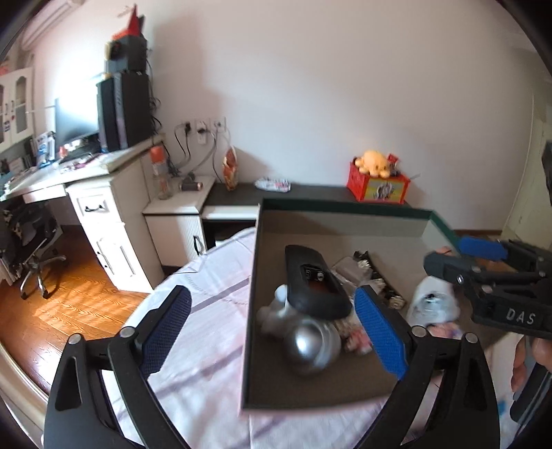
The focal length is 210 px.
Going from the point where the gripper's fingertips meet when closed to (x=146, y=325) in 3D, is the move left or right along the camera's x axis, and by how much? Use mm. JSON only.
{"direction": "left", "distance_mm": 50}

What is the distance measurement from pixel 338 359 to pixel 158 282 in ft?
3.738

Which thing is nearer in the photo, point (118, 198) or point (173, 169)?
point (118, 198)

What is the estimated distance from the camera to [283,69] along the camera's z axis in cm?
88.1

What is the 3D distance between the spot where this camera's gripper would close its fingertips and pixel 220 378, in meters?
0.097

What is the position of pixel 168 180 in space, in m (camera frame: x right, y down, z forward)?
(-0.510, -0.233, 0.947)

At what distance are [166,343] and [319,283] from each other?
11.6 cm

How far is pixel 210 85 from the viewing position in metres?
0.909

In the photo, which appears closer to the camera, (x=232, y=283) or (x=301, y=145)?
(x=232, y=283)

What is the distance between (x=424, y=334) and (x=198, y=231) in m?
0.975

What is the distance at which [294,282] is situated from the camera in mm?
143

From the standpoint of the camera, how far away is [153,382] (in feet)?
0.398

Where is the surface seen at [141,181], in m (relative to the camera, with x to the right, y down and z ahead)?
(-0.613, -0.214, 0.853)

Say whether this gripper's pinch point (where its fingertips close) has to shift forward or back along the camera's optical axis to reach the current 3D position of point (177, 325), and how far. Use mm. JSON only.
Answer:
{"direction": "back", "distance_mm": 41}

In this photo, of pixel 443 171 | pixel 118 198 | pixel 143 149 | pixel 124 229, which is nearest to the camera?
pixel 118 198

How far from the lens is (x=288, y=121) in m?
1.046

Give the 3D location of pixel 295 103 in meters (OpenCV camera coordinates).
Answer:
(0.129, -0.660, 0.989)

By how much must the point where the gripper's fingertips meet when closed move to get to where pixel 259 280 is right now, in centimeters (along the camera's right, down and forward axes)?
(-1.3, 2.3, 9.2)

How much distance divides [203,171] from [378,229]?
1.093 metres

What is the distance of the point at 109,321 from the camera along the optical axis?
2.642 feet

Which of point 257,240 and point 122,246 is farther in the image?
point 122,246

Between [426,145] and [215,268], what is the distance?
1.552 metres

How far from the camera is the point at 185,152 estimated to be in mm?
1096

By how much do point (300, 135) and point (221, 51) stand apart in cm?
65.2

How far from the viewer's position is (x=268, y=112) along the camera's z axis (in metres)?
1.017

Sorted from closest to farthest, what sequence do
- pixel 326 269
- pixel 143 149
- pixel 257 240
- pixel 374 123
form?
1. pixel 326 269
2. pixel 257 240
3. pixel 143 149
4. pixel 374 123

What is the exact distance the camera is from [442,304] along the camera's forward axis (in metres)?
0.144
